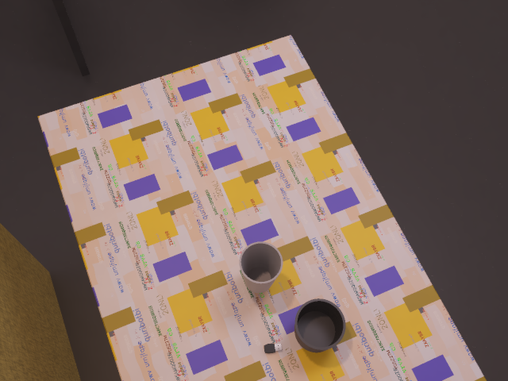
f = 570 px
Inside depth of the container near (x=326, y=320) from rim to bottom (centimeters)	5.5
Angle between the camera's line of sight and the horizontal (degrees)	65
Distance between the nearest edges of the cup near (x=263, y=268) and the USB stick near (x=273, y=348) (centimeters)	9.1
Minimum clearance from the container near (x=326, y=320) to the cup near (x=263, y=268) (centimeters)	6.2
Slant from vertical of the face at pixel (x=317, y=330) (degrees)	90
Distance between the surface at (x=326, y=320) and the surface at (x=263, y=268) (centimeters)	14.6
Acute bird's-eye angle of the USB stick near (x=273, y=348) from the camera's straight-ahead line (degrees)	78
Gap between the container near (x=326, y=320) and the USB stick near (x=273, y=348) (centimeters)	2.8
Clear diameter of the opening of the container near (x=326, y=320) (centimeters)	7.7
